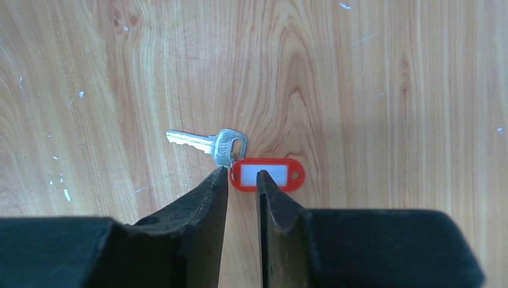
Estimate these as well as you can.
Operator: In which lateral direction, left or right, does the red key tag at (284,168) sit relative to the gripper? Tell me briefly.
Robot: Should be right.
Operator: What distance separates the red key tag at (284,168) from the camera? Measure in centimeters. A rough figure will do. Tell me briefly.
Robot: Roughly 17 cm.
